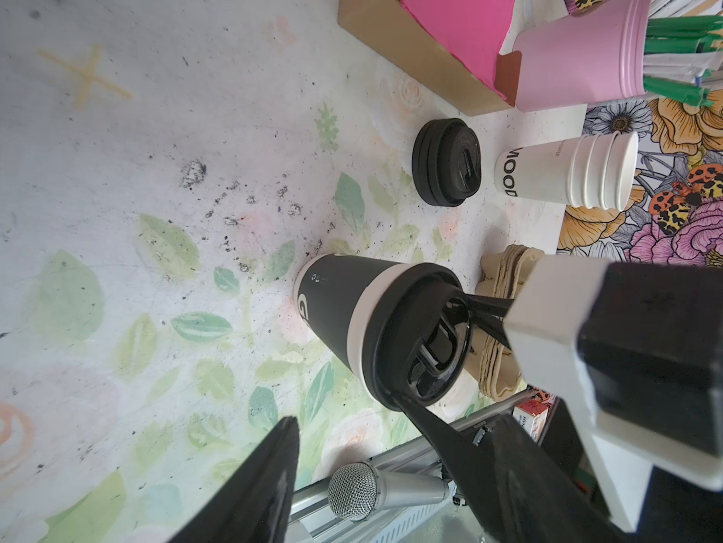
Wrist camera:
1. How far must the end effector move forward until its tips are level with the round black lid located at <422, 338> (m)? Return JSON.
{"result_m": 0.067}
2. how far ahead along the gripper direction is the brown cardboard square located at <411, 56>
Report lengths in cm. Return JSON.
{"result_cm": 25.8}
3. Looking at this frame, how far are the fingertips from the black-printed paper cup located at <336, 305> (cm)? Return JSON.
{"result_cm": 11.1}
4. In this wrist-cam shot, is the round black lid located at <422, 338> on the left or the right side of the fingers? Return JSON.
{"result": "right"}
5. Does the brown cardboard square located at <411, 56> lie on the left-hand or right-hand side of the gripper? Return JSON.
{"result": "right"}
